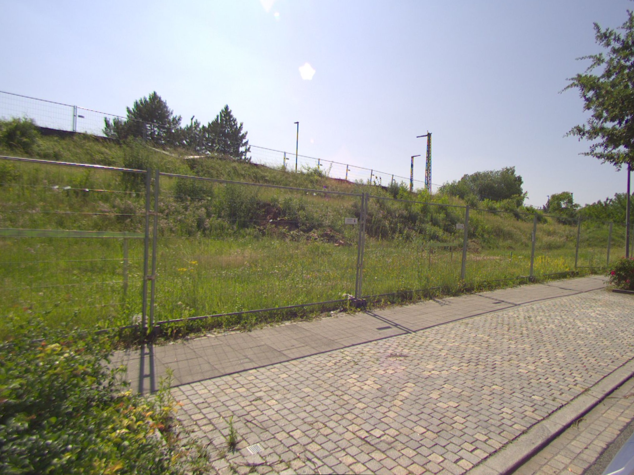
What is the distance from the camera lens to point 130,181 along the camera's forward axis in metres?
15.2

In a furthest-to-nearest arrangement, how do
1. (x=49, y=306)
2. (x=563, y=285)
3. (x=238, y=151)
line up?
(x=238, y=151), (x=563, y=285), (x=49, y=306)

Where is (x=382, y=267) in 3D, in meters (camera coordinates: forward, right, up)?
(9.92, 1.66, -0.73)

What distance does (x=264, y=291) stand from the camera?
655 centimetres

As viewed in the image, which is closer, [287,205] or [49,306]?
[49,306]

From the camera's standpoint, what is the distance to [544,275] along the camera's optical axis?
11532 millimetres

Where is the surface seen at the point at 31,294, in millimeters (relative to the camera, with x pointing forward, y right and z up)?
(5333, -3718, -713)

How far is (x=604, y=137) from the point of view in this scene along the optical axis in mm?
10318

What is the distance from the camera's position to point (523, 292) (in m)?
9.17

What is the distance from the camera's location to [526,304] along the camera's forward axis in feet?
25.2

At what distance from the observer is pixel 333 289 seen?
25.0 feet

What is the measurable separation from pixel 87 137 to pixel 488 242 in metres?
25.5

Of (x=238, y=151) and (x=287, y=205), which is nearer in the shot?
(x=287, y=205)

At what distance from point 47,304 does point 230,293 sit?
2.19m

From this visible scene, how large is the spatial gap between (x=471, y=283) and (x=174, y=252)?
7375 mm

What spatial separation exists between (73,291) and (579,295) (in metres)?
10.2

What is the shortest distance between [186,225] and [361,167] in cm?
2515

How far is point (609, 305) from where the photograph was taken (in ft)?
25.8

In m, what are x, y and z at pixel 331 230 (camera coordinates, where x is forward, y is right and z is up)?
(18.13, 0.69, 0.32)

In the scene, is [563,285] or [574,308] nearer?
[574,308]

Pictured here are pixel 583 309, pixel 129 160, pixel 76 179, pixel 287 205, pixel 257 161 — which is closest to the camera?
pixel 583 309

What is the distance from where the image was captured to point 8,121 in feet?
65.2

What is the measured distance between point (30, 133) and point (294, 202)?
41.0 ft
